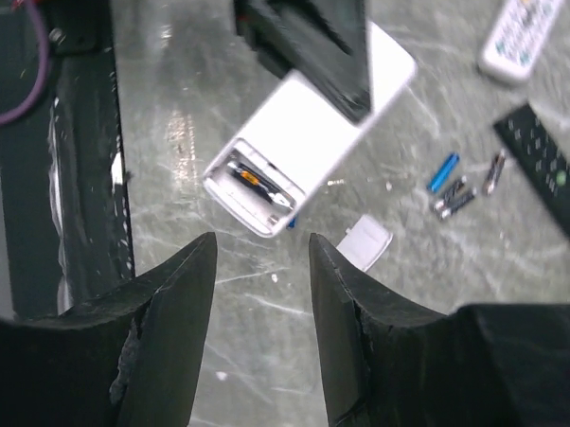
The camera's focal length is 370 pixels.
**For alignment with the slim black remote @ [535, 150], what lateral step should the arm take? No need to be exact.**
right 255mm

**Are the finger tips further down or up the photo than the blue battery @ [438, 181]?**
down

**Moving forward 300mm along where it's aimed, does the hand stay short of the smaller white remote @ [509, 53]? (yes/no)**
no

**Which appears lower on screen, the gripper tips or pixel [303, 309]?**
pixel [303, 309]

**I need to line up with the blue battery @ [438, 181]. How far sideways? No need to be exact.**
right 163mm

